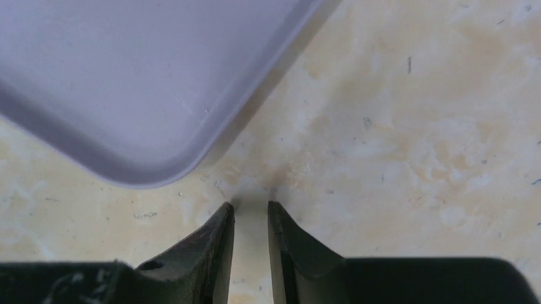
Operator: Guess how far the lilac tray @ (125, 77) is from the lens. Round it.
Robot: 5 inches.
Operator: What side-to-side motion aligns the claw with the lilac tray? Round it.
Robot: 2 inches to the left or so.
